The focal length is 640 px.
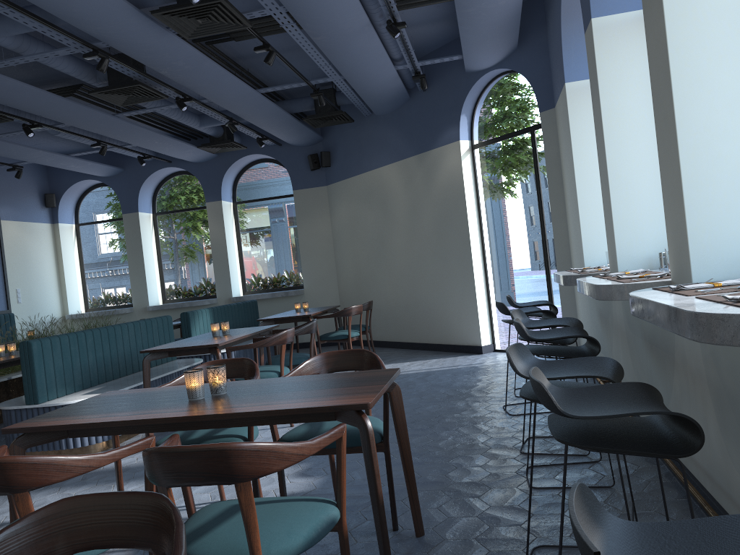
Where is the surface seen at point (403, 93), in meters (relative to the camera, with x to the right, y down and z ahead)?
(0.44, -2.39, 8.33)

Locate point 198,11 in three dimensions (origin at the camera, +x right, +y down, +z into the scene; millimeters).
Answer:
(-1346, -2088, 5025)

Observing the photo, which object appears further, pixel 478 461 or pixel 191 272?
pixel 191 272

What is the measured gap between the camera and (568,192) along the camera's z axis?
6382 mm

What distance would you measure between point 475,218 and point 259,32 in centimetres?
336

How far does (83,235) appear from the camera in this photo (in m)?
12.2

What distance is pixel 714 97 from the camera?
103 inches

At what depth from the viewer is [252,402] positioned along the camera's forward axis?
7.91 feet

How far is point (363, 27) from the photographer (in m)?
5.88

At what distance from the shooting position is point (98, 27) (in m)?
5.16

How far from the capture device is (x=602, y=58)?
421cm

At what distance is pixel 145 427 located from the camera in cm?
249

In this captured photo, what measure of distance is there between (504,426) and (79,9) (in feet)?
14.4

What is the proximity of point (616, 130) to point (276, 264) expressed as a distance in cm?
800

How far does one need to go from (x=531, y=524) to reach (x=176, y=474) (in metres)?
1.77

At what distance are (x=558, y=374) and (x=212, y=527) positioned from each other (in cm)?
132

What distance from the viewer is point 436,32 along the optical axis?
756 cm

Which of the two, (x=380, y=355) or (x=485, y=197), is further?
(x=380, y=355)

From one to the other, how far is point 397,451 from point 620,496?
1.53m

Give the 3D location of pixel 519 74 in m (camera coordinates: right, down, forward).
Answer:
(1.72, -2.33, 7.34)

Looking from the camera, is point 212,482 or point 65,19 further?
point 65,19

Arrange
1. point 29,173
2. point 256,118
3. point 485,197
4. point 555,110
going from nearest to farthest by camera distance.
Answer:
point 555,110 < point 485,197 < point 256,118 < point 29,173

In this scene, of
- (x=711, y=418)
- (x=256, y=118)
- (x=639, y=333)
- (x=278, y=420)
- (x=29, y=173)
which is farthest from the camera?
(x=29, y=173)
